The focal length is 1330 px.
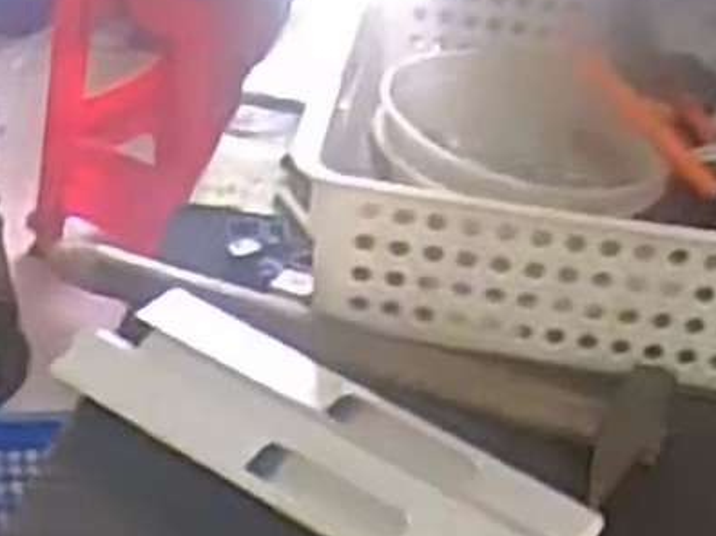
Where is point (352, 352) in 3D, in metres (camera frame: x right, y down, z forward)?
(-0.002, 0.036, 0.573)

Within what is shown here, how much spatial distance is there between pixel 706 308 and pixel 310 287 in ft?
0.580

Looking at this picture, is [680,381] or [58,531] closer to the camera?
[58,531]

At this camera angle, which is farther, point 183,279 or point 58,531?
point 183,279

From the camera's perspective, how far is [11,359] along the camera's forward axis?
152.1 centimetres

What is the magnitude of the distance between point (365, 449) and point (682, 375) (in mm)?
158

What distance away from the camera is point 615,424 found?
0.540m

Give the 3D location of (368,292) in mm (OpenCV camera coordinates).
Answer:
(5, 10, 578)

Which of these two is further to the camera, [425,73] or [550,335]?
[425,73]

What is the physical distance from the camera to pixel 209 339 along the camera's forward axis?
21.50 inches

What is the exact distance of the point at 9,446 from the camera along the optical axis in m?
1.228

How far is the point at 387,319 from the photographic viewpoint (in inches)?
23.03

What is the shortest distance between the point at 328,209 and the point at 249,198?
0.126 m

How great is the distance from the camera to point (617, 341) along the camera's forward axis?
57.2 centimetres

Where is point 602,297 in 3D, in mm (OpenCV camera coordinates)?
(104, 13, 561)

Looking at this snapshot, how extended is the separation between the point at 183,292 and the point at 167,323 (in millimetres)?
26

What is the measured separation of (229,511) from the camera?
48.5 centimetres

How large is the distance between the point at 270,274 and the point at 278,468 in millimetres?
133

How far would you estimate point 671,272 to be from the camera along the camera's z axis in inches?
21.70

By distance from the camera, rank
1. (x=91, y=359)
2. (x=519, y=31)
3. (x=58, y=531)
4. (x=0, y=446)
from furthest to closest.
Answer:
(x=0, y=446)
(x=519, y=31)
(x=91, y=359)
(x=58, y=531)

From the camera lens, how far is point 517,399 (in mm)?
552

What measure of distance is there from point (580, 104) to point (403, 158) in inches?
4.72

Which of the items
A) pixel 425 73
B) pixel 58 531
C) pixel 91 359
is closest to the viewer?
pixel 58 531
